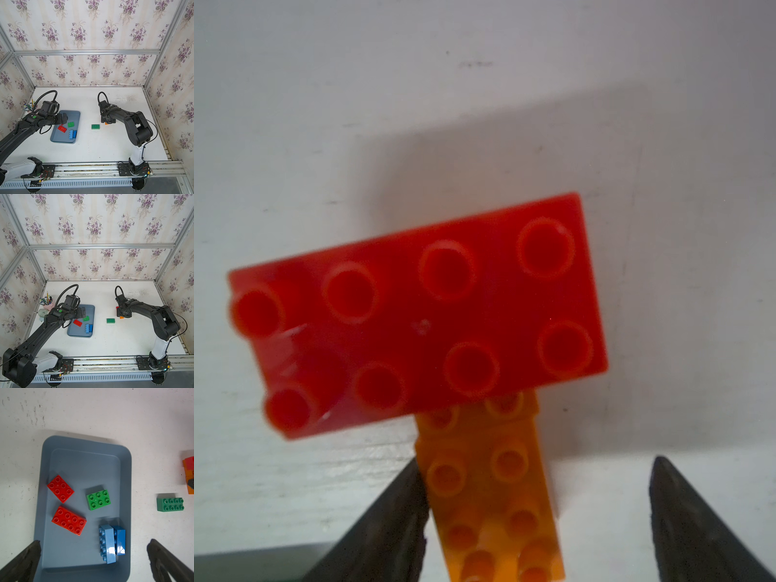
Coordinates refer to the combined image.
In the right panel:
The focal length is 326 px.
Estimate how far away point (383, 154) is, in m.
0.090
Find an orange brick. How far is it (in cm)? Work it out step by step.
Pixel: (494, 484)
Opposite edges: (429, 504), (547, 486)
Size in pixels = √((547 − 429)² + (504 − 486)²) = 119 px
Physical size ≈ 3.0 cm
Distance = focal length × physical size / size in pixels = 326 × 3.0 / 119 = 8.2 cm
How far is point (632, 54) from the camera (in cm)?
9.0
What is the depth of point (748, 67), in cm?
9.2
